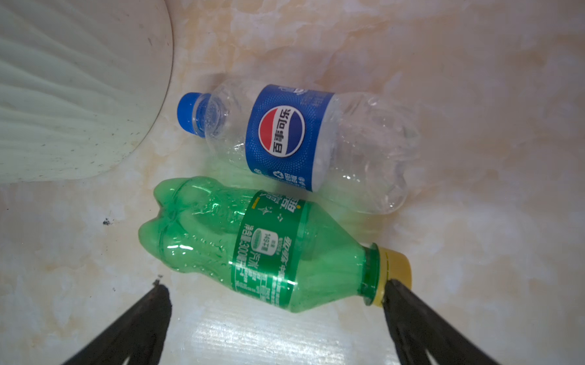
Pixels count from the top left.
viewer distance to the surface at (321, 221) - 128 millimetres.
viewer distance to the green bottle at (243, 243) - 118 millimetres.
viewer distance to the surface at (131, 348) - 71 millimetres.
